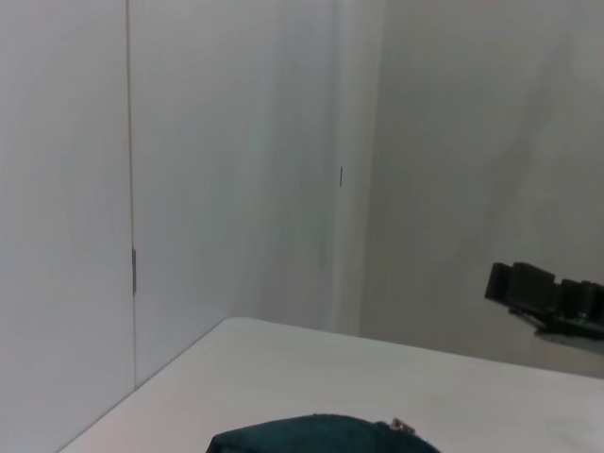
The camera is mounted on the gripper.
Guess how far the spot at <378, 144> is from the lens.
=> Depth: 1.59 meters.
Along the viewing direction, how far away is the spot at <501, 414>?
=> I'd say 0.57 meters.
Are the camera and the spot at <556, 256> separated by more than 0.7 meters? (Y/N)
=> Y.
